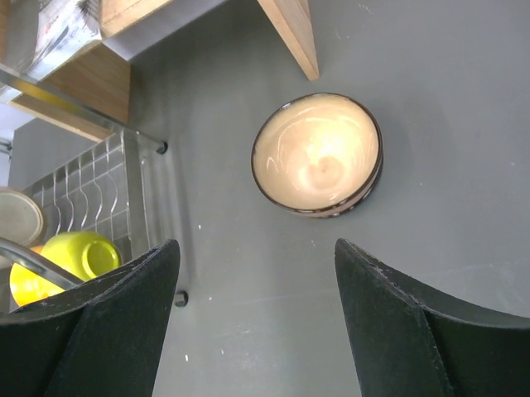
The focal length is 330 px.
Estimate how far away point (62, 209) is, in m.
0.63
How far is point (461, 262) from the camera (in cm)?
32.6
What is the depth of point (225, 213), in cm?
47.5
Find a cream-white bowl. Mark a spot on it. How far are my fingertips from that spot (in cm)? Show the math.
Where the fingertips would meet: pixel (256, 245), depth: about 14.9 cm
Cream-white bowl: pixel (317, 150), depth: about 36.9 cm
Ahead = object depth - fingertip depth = 36.9 - 14.9 = 22.0 cm
Right of the fingertips: about 6.4 cm
Down from the fingertips: about -7.7 cm
Total distance = sqrt(ahead^2 + right^2 + down^2) = sqrt(22.0^2 + 6.4^2 + (-7.7)^2) = 24.2 cm
